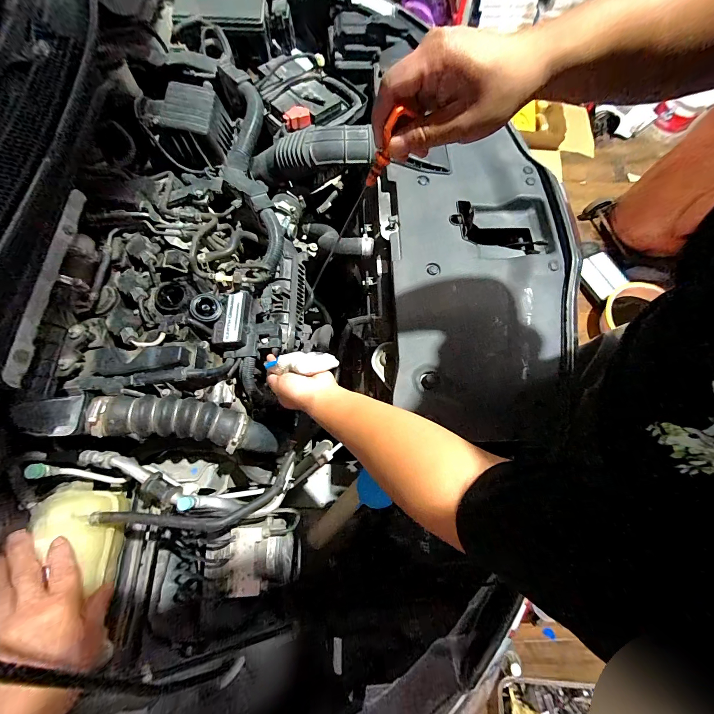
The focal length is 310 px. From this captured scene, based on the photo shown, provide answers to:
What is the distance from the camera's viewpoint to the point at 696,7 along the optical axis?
223 millimetres

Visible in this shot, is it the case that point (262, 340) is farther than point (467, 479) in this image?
Yes

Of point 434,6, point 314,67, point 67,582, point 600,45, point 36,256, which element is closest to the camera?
point 600,45

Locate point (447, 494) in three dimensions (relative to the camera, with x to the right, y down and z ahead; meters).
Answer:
(0.079, 0.121, 0.275)

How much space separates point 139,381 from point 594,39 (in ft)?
2.044

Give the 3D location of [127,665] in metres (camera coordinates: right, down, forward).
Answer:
(-0.285, 0.384, 0.391)

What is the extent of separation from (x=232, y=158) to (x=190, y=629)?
82.7 cm

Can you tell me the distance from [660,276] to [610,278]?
200 millimetres

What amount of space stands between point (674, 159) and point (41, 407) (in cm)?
183.9

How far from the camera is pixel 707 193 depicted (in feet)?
3.411

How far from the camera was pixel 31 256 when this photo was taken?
0.464 meters

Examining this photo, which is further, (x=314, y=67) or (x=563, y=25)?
(x=314, y=67)

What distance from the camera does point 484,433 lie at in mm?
489

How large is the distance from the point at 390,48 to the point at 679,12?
80.8cm

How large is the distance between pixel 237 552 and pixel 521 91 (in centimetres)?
61.5

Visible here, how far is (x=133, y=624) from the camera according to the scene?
0.419 metres

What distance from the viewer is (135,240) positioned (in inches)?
23.22

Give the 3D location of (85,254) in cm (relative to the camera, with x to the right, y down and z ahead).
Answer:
(-46.3, -17.4, 53.6)

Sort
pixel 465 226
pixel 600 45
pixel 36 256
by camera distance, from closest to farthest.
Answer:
pixel 600 45
pixel 36 256
pixel 465 226

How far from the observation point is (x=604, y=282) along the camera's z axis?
1.360 m

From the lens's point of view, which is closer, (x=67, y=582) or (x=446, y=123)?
(x=446, y=123)

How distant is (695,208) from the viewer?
1076 millimetres

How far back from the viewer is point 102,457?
1.426 feet
